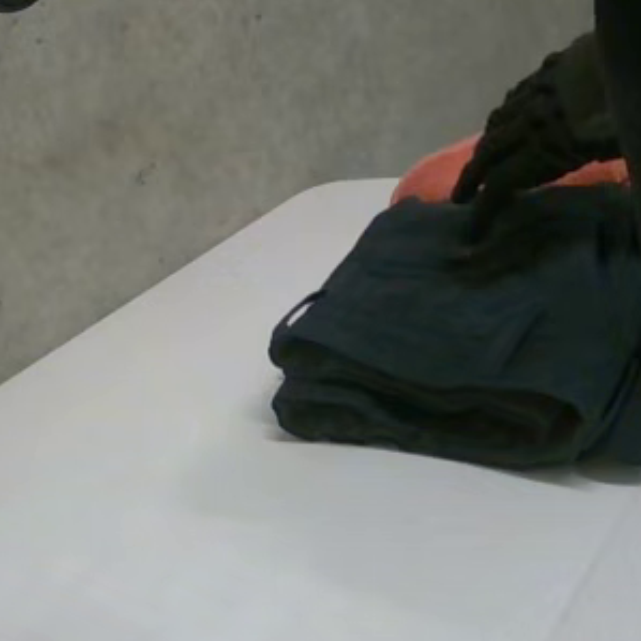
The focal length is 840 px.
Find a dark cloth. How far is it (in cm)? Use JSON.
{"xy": [530, 352], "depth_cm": 42.1}
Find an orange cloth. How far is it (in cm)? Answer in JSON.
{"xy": [429, 174], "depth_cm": 70.8}
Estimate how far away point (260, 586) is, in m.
0.393
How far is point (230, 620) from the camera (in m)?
0.379
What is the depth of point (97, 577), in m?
0.439
